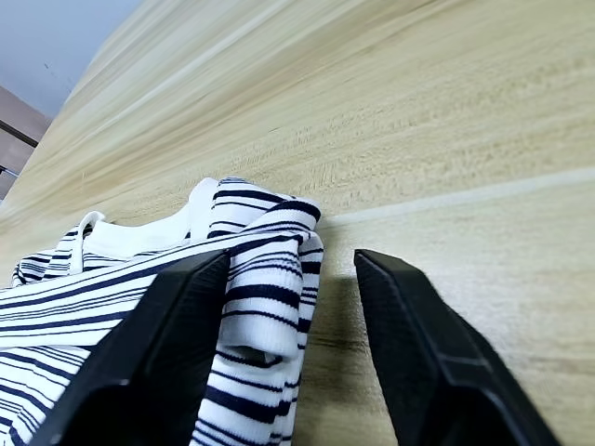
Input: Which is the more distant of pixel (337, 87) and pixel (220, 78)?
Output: pixel (220, 78)
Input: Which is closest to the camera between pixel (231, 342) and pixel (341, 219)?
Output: pixel (231, 342)
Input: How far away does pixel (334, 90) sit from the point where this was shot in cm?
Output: about 14.3 cm
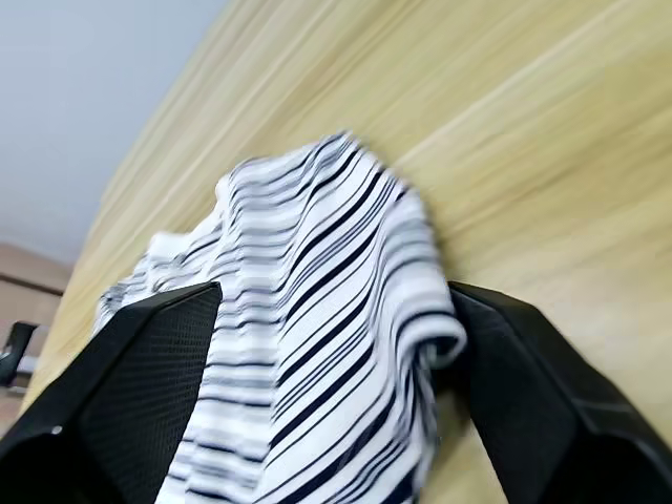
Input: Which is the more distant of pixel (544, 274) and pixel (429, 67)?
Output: pixel (429, 67)
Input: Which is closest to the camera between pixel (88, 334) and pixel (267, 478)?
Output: pixel (267, 478)
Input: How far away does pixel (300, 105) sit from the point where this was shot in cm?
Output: about 21.7 cm
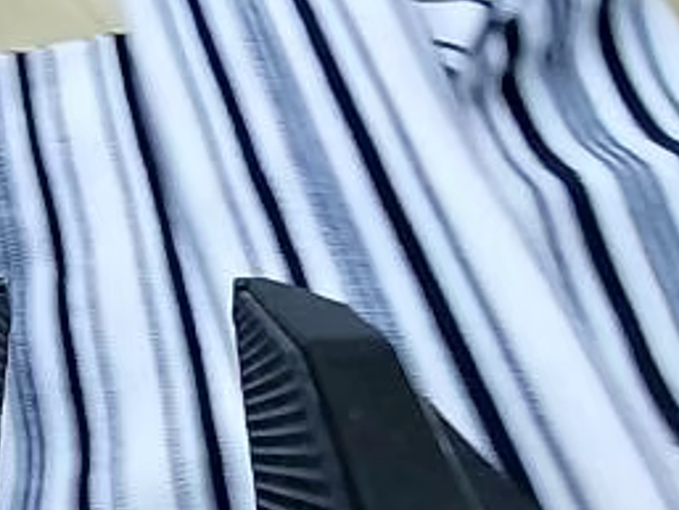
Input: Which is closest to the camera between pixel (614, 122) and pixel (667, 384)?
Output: pixel (667, 384)
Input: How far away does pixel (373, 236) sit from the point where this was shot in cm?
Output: about 14.2 cm
